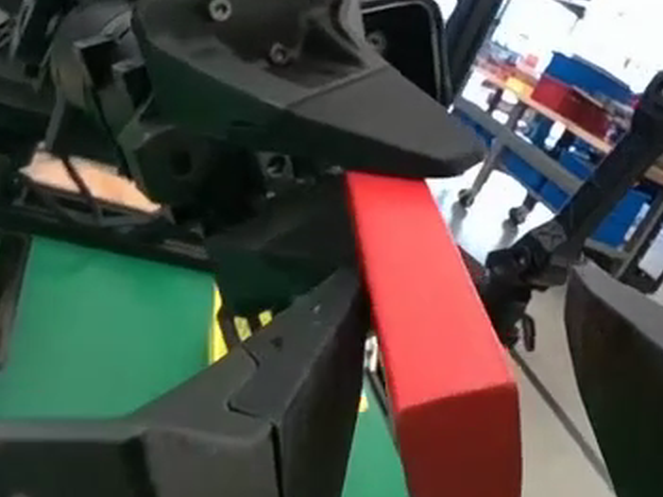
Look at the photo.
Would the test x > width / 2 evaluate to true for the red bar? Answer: yes
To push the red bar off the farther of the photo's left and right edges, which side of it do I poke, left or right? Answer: right
